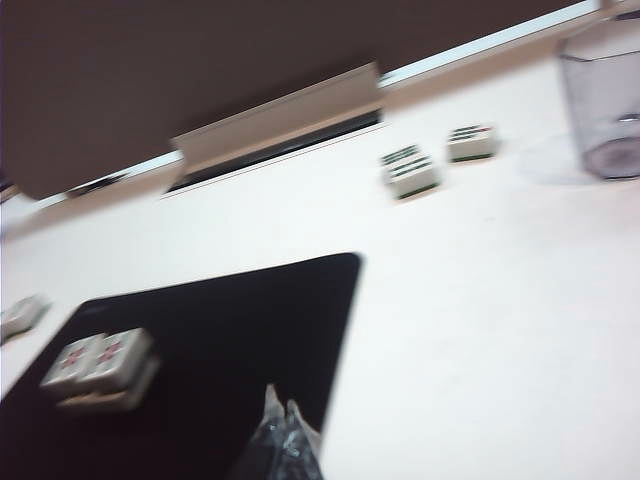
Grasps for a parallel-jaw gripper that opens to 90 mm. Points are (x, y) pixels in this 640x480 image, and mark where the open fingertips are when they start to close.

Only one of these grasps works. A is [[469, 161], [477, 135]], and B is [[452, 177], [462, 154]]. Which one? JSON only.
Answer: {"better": "A", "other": "finger_hits_object"}

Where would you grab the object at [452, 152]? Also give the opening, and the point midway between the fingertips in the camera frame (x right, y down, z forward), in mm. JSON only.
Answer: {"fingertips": [[439, 155], [509, 143]], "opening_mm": 69, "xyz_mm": [151, -92, 467]}

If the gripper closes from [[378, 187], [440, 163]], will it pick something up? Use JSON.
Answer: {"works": true}

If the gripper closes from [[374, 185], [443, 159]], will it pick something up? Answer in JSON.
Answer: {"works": true}

